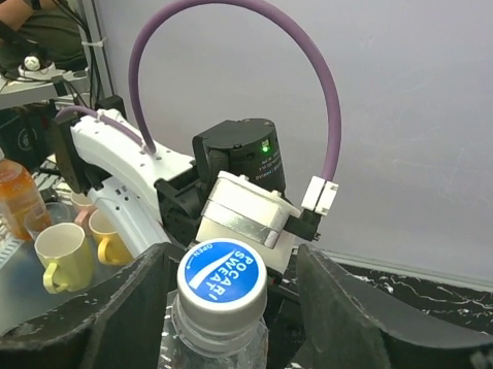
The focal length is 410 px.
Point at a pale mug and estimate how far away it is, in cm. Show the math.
Position in the image: (61, 244)
Edges: (41, 263), (89, 252)
Span in the image = sqrt((89 - 41)**2 + (263 - 252)**2) = 49 px
True span ~ 7.9 cm
Distance = focal length * true span / span in the image = 410 * 7.9 / 49 = 66.1 cm
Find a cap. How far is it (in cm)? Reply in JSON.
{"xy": [220, 306], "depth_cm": 12.3}
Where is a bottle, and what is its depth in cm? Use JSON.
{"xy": [8, 185], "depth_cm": 75.6}
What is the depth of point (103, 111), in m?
0.481
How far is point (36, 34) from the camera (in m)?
1.256
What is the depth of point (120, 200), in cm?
54.2
